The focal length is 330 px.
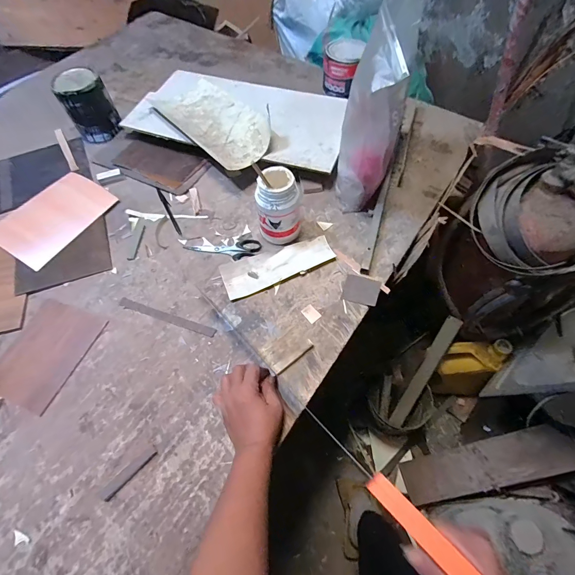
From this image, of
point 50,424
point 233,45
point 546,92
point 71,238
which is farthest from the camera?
point 546,92

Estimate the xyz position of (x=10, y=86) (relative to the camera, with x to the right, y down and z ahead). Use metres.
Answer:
(-0.842, -0.610, 0.989)

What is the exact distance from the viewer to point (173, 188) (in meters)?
0.72

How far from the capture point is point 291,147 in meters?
0.71

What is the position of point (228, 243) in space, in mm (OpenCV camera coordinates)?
(-118, -88, 650)

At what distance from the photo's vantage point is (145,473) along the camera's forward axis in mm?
455

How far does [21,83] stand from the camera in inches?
38.86

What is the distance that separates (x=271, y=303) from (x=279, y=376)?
5.23 inches

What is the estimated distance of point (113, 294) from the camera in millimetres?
599

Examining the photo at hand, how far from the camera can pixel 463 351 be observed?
37.65 inches

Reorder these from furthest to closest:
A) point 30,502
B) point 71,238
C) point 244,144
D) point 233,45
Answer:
1. point 233,45
2. point 244,144
3. point 71,238
4. point 30,502

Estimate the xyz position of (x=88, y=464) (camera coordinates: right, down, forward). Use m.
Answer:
(-0.284, 0.254, 0.465)

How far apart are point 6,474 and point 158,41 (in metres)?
1.19

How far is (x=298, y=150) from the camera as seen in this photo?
70.6 centimetres

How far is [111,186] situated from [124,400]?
0.48m

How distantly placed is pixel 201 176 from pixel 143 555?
2.212ft

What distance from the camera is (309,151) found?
0.70 meters

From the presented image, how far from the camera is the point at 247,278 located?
609 millimetres

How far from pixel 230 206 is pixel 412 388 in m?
0.75

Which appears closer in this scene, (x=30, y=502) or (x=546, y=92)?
(x=30, y=502)

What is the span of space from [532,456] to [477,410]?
198 mm

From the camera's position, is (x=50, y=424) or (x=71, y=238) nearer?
(x=50, y=424)

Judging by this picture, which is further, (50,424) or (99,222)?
(99,222)
